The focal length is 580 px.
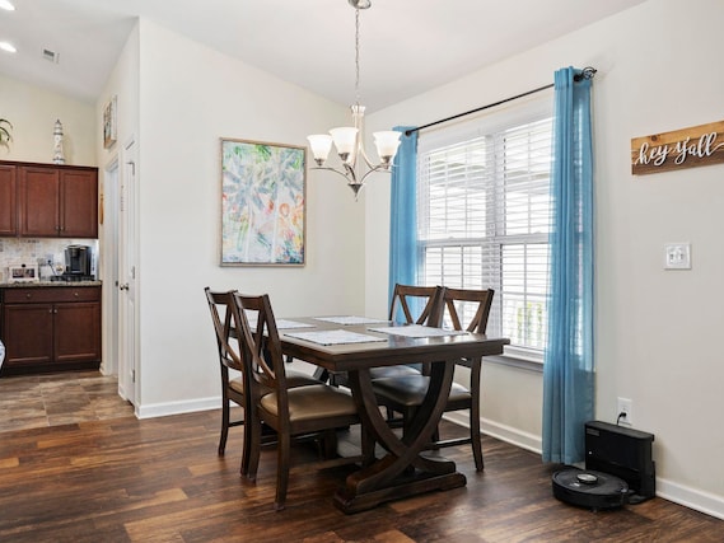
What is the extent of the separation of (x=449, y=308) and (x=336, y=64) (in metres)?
2.13

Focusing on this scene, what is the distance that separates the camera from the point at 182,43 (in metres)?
4.37

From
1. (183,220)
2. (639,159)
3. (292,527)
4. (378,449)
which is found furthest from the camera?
(183,220)

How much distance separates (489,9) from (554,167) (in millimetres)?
965

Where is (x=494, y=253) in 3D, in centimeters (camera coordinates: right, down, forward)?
(89, -12, 391)

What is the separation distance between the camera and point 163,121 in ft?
14.1

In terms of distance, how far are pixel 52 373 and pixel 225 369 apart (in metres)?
3.48

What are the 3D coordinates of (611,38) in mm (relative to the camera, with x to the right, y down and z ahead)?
(1323, -1237, 3104)

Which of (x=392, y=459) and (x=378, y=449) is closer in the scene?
(x=392, y=459)

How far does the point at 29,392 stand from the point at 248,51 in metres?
3.49

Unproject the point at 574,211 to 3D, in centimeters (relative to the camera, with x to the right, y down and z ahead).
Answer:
(115, -32, 317)

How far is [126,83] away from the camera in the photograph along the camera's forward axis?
15.3 feet

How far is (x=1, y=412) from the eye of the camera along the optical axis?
428cm

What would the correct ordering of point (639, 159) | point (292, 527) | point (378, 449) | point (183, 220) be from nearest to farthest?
point (292, 527) < point (639, 159) < point (378, 449) < point (183, 220)

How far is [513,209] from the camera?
376 centimetres

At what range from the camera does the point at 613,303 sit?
309 centimetres

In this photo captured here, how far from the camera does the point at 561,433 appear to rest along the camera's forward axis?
3187 millimetres

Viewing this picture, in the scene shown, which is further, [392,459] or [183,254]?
[183,254]

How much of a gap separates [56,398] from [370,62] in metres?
3.73

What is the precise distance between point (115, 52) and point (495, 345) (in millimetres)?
4133

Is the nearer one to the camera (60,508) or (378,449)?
(60,508)

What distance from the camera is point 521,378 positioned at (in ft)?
12.1

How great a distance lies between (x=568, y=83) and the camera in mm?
3182
